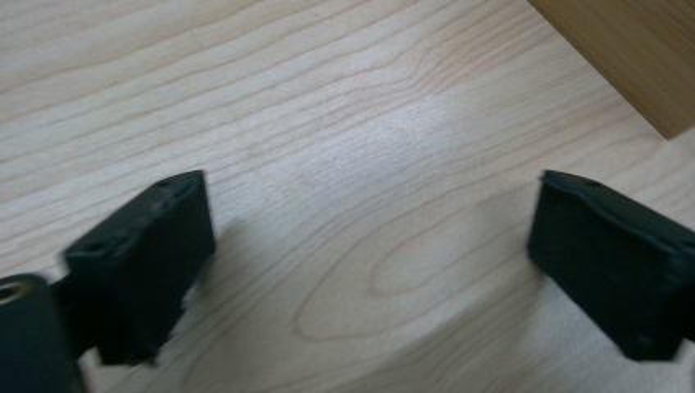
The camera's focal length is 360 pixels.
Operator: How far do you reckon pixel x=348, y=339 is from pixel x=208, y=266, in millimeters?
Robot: Just about 41 mm.
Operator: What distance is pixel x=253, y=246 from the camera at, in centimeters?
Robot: Somewhere near 9.7 cm.
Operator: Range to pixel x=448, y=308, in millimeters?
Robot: About 91 mm from the camera.
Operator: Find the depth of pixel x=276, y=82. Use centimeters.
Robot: Roughly 11.8 cm.
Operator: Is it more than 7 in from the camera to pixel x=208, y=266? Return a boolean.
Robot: false
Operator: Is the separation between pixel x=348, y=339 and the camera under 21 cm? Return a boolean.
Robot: true
